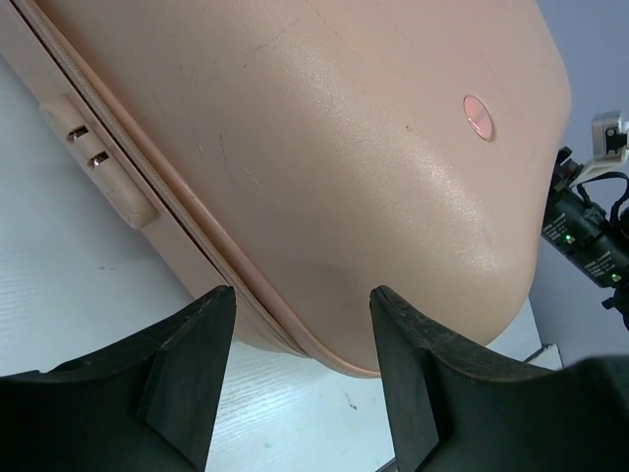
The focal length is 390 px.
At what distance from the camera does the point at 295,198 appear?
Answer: 6.3 inches
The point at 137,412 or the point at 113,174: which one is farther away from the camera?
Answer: the point at 113,174
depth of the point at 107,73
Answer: 6.5 inches
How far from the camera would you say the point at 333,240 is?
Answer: 6.4 inches
